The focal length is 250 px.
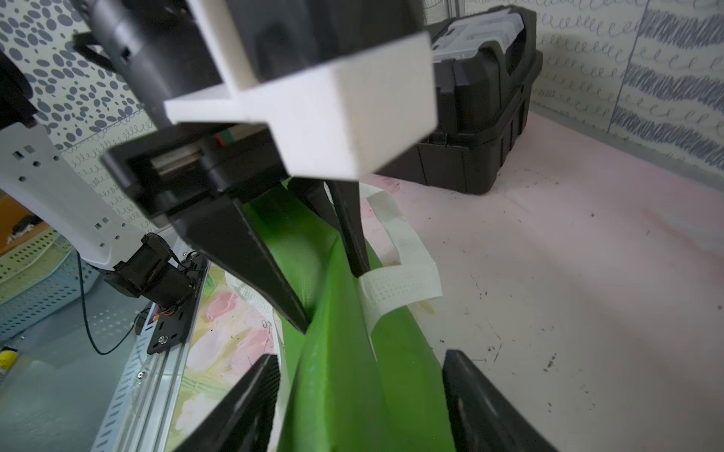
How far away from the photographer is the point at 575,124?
0.429 metres

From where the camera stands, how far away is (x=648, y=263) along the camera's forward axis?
0.843 feet

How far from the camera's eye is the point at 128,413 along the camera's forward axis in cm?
37.0

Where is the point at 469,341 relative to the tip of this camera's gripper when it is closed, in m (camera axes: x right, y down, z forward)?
(0.118, 0.070, 0.176)

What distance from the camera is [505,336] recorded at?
262 millimetres

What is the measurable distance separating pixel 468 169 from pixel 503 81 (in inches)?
4.12

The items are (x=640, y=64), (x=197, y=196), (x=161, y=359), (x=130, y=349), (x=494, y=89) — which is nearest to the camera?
(x=197, y=196)

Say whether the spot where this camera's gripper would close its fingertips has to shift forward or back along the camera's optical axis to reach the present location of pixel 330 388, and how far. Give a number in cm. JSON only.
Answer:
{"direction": "back", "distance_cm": 2.2}

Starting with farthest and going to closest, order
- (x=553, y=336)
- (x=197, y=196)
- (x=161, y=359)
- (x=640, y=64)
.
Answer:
(x=161, y=359) > (x=640, y=64) > (x=553, y=336) > (x=197, y=196)

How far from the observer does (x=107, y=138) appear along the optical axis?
0.584 m

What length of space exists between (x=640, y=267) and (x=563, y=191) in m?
0.119

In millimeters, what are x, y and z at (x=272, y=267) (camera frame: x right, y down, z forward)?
(-38, 19, 112)

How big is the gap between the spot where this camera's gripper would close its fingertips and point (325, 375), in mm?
24

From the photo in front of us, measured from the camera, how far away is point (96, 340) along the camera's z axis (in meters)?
0.507

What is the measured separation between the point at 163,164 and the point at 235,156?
24 millimetres

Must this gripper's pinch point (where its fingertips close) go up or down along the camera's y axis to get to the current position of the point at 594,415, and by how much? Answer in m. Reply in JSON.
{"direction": "down", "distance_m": 0.097}

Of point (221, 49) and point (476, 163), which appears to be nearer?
point (221, 49)

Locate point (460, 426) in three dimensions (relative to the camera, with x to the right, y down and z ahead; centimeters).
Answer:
(3.3, 6.2, 8.1)

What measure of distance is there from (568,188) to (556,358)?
8.54 inches

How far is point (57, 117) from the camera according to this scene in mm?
540

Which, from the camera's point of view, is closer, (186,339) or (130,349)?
(186,339)

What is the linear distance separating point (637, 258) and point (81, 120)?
97.3 centimetres

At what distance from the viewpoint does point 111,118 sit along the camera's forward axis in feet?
1.853

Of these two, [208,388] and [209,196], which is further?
[208,388]

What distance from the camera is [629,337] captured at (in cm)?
22.7

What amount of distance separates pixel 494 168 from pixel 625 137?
20.2 cm

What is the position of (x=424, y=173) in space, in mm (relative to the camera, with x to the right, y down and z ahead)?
(109, -73, 422)
